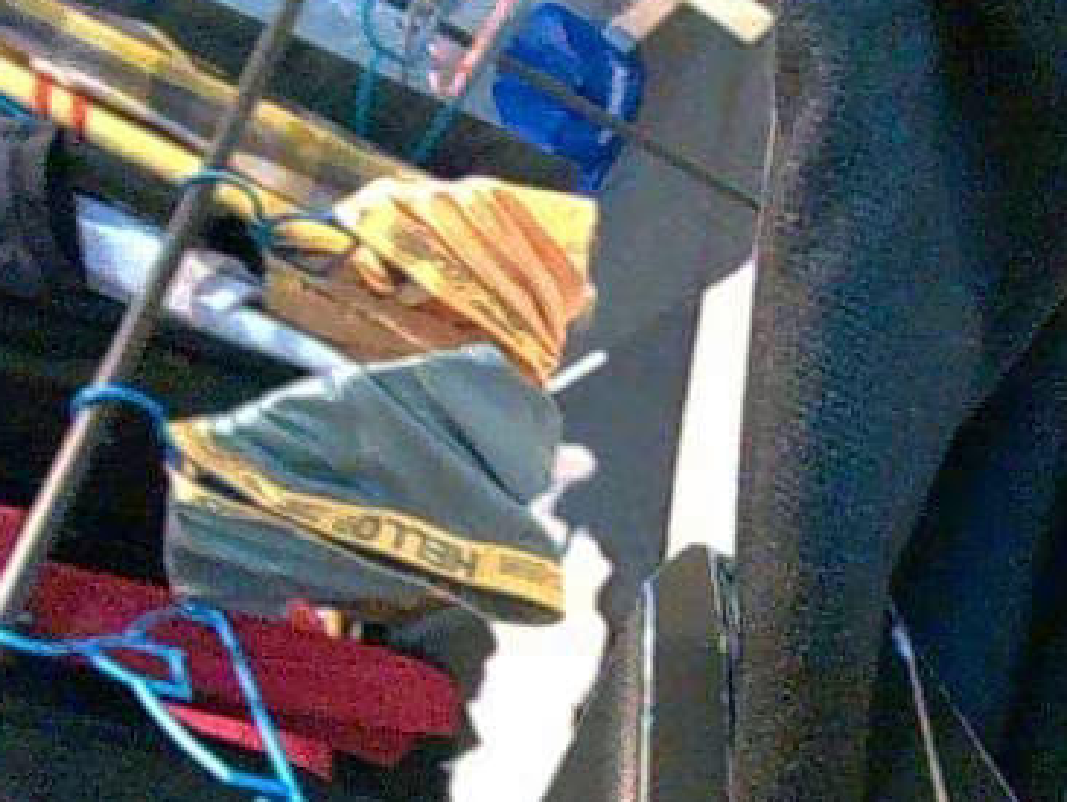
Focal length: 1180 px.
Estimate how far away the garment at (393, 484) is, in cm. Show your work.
True span ≈ 24.5 cm
Opposite edges: (173, 484), (546, 484)
Span in the image = 546 - 173 = 373 px
Depth = focal length · true span / span in the image = 1180 · 24.5 / 373 = 77.5 cm
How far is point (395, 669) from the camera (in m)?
0.89
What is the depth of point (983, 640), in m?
0.10
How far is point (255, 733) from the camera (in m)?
0.79
